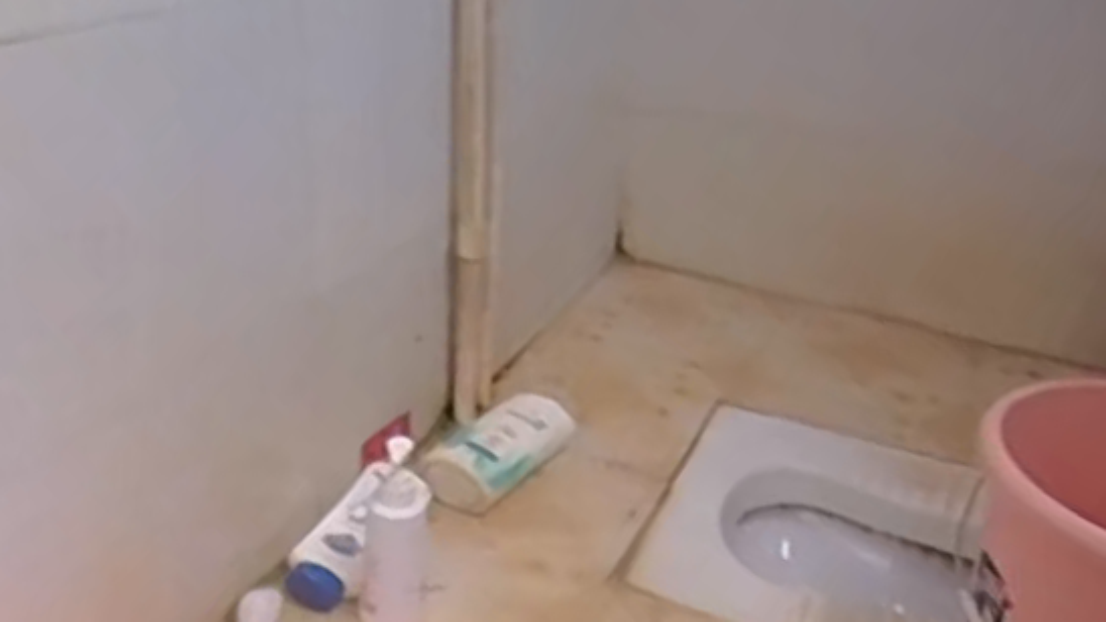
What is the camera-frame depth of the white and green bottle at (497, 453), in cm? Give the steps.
Edge pixels: (437, 499), (556, 400)
Physical size across the line of sight ≈ 18.0 cm
Size in the image = √((556 − 437)² + (499 − 400)²) = 155 px
Focal length ≈ 1140 px
Distance from the camera = focal length × physical size / size in the image = 1140 × 18.0 / 155 = 132.4 cm
